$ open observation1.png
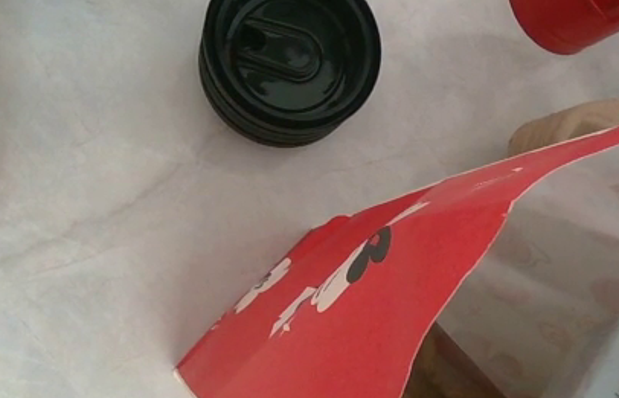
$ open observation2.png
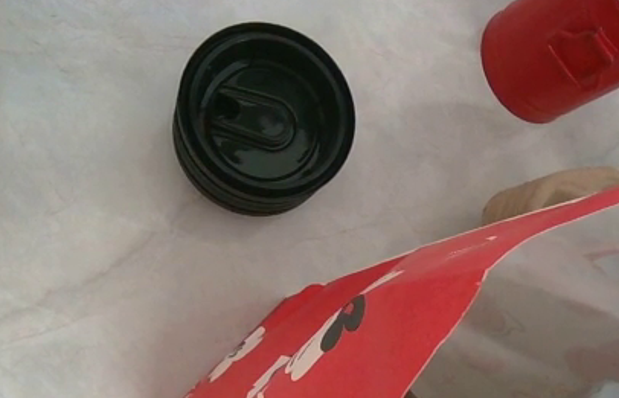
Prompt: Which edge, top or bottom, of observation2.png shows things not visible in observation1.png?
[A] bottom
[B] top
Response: B

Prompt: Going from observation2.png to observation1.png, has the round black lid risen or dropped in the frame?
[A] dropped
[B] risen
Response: B

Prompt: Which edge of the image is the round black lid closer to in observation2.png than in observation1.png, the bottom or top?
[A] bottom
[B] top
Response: A

